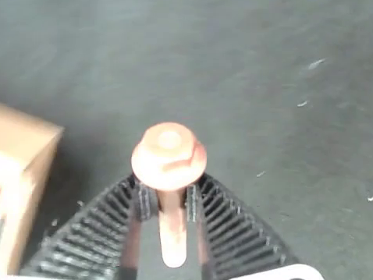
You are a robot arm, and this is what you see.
Does pixel x=252, y=250 fall at a range of less than 0.06 m from the camera? no
0.24 m: is the copper bolt at x=169, y=159 farther than that from the camera? no
Find the depth of pixel x=166, y=108. about 0.164 m
Estimate depth: pixel x=23, y=60. about 0.156 m
